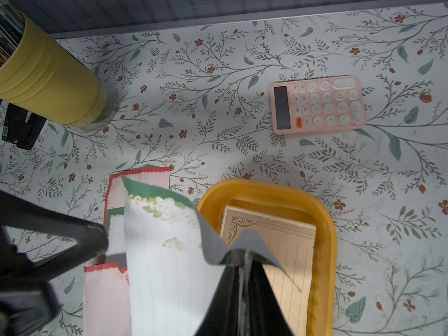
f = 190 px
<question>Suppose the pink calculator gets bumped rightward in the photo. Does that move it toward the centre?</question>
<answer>No</answer>
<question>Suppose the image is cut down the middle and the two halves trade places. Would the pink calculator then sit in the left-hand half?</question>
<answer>Yes</answer>
